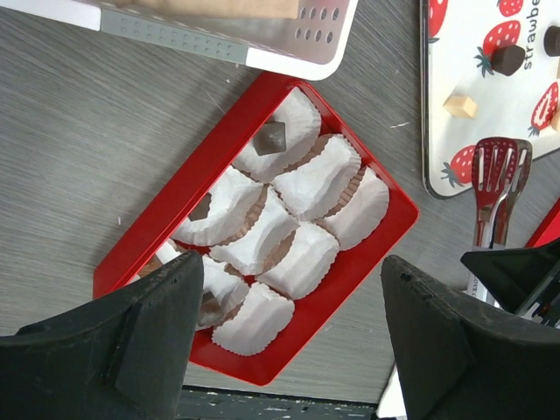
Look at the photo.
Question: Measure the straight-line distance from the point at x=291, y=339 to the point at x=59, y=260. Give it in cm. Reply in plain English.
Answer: Around 23.4 cm.

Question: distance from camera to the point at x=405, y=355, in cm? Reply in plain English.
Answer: About 11.3 cm.

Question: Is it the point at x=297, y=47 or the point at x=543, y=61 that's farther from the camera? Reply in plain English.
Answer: Farther: the point at x=543, y=61

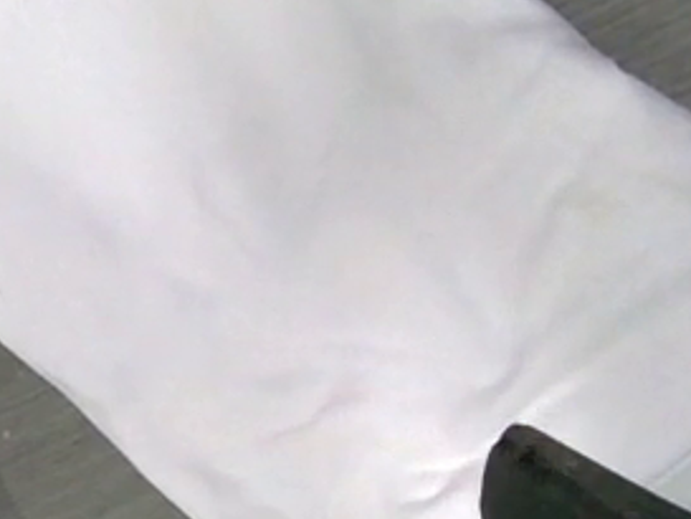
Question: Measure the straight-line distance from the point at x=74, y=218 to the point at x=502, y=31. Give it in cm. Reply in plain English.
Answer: Around 13.4 cm.

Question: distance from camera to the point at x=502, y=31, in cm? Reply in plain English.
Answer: About 29.6 cm.

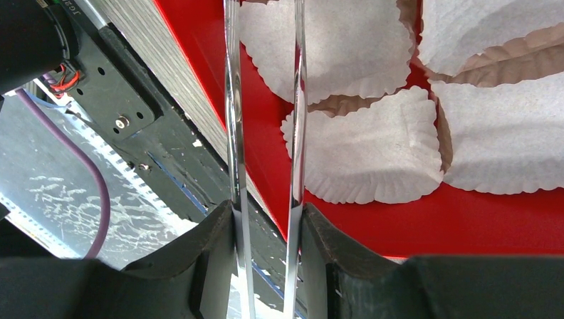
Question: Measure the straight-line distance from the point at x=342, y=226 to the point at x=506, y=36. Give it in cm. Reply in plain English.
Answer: Around 11.8 cm.

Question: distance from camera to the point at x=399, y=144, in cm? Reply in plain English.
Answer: About 17.4 cm.

